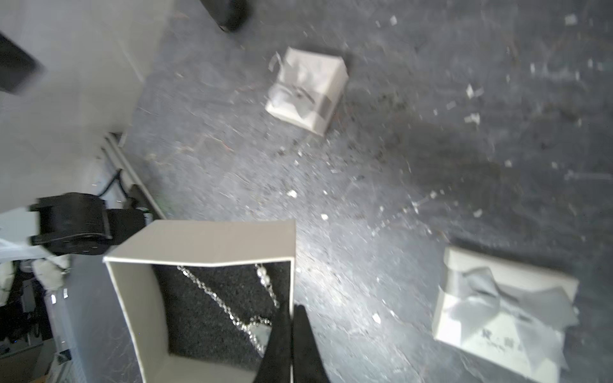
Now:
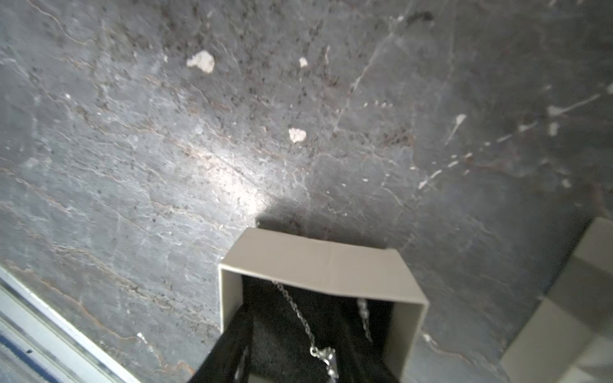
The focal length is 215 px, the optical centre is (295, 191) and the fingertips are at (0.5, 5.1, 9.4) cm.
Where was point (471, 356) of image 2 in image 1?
[417, 325]
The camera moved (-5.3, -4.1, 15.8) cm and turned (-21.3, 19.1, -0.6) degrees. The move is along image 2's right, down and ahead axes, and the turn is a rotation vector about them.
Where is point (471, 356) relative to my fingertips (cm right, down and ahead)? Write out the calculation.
Same point in image 1: (417, 325)
Lens distortion: small
Corrected for the turn = (417, 325) rotated by (21.3, -19.1, 0.6) degrees = (324, 224)
Shift in x = 324 − 471 = -147 px
Pixels from centre = 324 − 295 = 29 px
Depth = (focal length × move right − pixels from centre × move ahead) / shift = (215 × (-5.3) − 29 × 15.8) / (-147) = (-1139.5 − 458.2) / (-147) = -1597.7 / (-147) = 10.9 cm
Right of the camera ≈ 9.0 cm
Down from the camera ≈ 7.8 cm
Offset = (right, down, depth) − fingertips = (9.0, 7.8, 10.9) − (0.5, 5.1, 9.4) = (8.5, 2.7, 1.5) cm
Is that point where the fingertips would close? no
